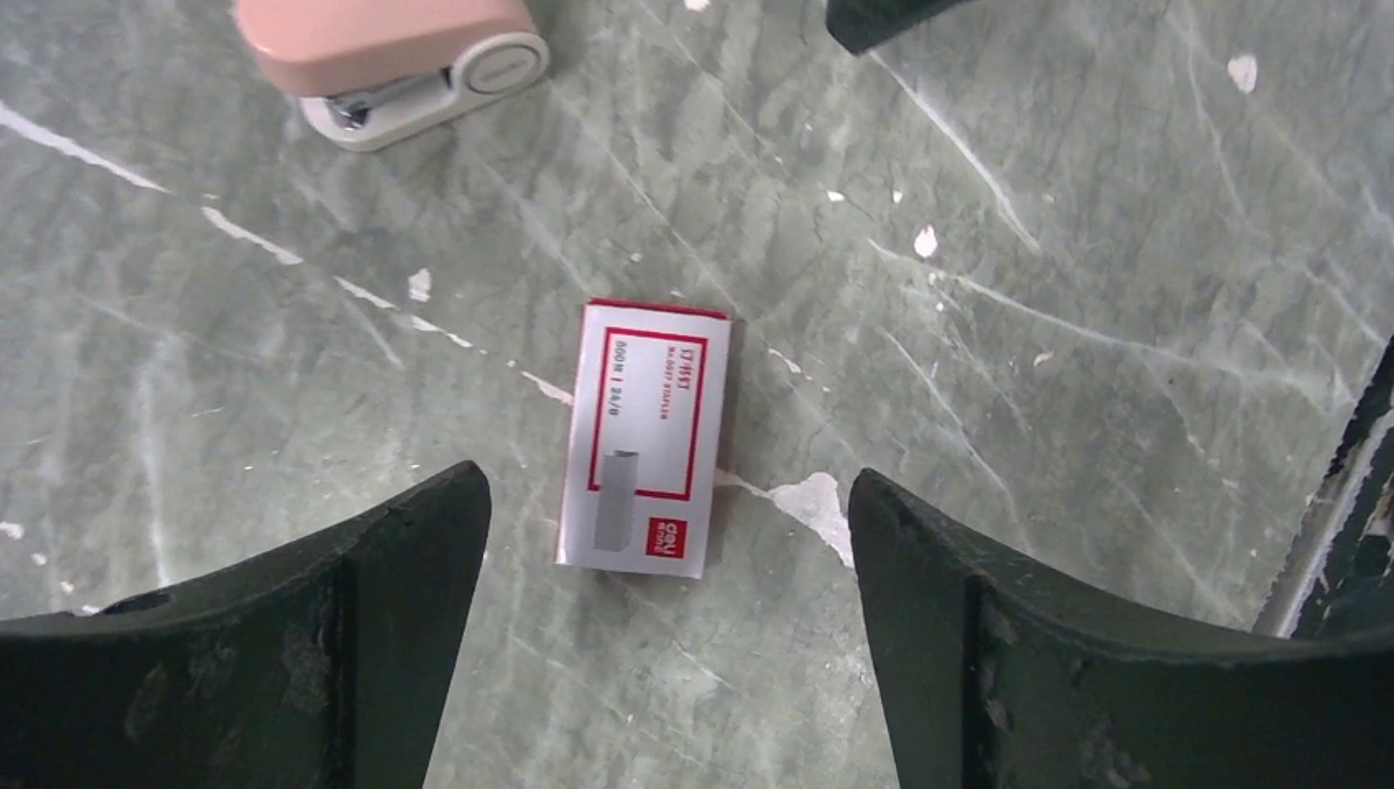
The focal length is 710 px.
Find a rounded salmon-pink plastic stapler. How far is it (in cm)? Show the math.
Position in the image: (390, 66)
Endpoints: (267, 75), (540, 75)
Size in pixels = 540 - 267 = 273 px
Physical size ≈ 6.6 cm
Distance from the camera = focal length × physical size / size in pixels = 710 × 6.6 / 273 = 17.2 cm
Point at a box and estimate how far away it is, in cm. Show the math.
Position in the image: (651, 370)
Endpoints: (629, 570), (658, 306)
Size in pixels = √((658 - 629)² + (570 - 306)²) = 266 px
Physical size ≈ 6.9 cm
Distance from the camera = focal length × physical size / size in pixels = 710 × 6.9 / 266 = 18.4 cm
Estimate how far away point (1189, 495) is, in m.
0.201
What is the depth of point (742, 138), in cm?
20.0
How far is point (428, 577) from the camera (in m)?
0.116
